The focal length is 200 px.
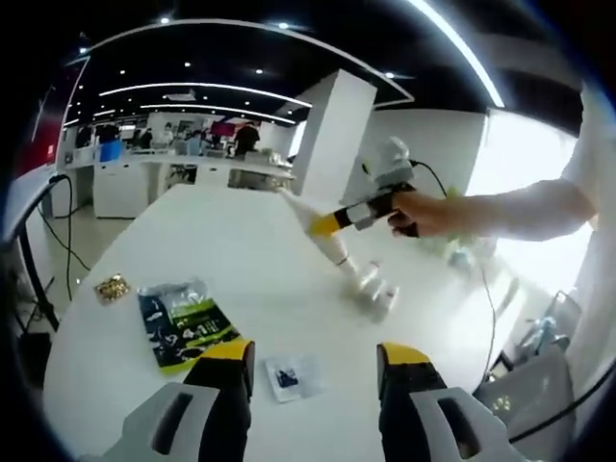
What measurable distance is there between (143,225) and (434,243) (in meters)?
1.22

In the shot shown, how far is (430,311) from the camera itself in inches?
16.34

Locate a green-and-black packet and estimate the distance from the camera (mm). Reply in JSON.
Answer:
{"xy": [183, 327], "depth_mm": 209}

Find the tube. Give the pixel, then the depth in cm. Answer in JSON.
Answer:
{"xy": [297, 206], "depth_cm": 31.3}

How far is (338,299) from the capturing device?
0.38 m

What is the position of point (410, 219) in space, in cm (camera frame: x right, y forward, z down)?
(14.2, 28.5, -4.7)

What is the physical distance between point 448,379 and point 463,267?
31.06 inches

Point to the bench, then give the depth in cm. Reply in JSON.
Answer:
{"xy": [221, 241], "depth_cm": 45.2}

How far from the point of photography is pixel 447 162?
205.8cm

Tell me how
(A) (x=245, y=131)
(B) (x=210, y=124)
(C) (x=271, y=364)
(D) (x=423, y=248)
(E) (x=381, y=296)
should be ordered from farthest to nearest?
(B) (x=210, y=124) → (A) (x=245, y=131) → (D) (x=423, y=248) → (E) (x=381, y=296) → (C) (x=271, y=364)

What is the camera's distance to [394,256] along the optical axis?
27.01 inches

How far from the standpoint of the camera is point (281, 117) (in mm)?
4750

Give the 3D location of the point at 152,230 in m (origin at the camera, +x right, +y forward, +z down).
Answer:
(-0.415, 0.388, -0.051)

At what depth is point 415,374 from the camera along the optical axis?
72 mm

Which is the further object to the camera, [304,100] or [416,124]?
[304,100]

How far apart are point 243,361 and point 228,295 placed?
24.1 cm

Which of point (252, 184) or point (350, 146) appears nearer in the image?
point (350, 146)

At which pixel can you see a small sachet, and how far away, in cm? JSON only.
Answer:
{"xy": [289, 377], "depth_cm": 20.2}

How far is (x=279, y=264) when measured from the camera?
43.4 centimetres

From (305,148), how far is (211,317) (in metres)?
2.82

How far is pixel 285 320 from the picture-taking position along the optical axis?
29.2 centimetres
